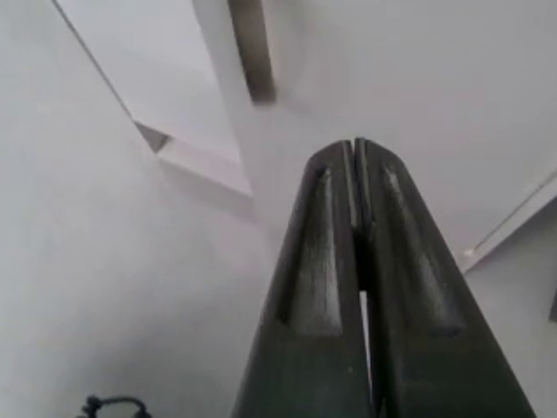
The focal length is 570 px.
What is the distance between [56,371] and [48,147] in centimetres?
40.2

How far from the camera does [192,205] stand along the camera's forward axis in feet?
3.433

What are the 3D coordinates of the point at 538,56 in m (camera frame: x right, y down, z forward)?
(0.174, -0.102, 0.366)

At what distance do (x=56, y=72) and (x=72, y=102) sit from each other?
0.238ft

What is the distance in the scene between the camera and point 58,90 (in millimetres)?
1108

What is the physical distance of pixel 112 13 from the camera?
2.051ft

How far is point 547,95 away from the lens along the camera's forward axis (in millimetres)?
400

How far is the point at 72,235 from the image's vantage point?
1.033m

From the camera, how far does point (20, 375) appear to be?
0.973 metres

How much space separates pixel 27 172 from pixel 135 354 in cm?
39.0

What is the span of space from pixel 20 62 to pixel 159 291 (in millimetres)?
533

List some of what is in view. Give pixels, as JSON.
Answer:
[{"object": "curved metal handle", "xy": [252, 20]}]

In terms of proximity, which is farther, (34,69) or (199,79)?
(34,69)

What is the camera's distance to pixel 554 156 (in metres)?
0.476

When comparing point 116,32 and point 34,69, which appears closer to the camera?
point 116,32

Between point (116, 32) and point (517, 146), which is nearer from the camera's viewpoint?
point (517, 146)

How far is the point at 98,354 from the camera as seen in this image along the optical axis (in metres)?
0.979

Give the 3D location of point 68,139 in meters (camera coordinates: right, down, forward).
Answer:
(-0.388, -0.131, 1.082)
